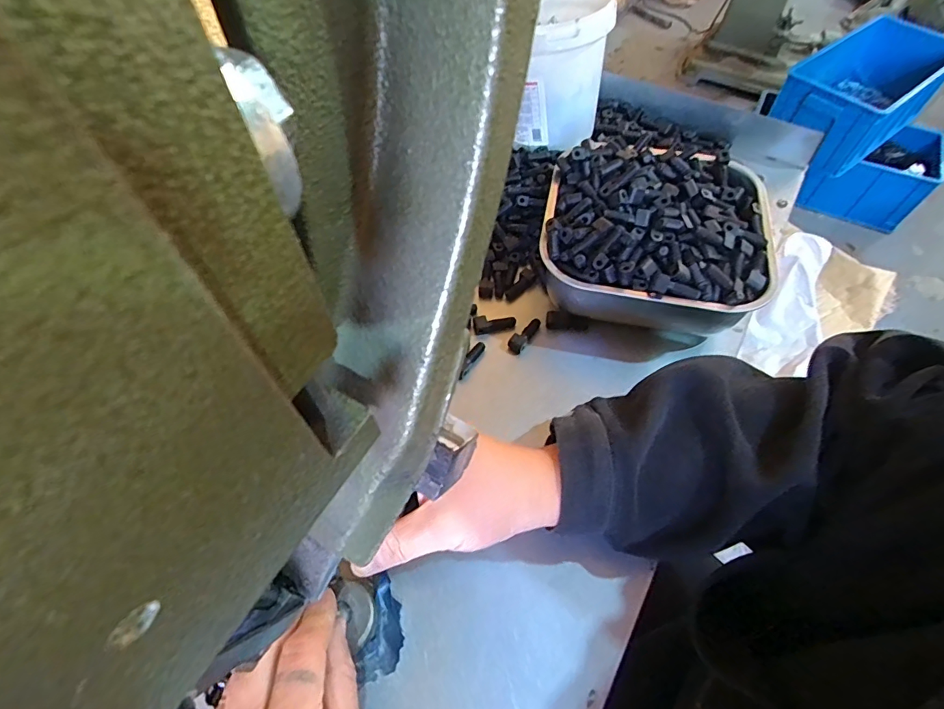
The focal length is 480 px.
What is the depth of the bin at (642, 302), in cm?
41.0
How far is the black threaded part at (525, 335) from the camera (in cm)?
40.3
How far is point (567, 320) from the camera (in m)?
0.41
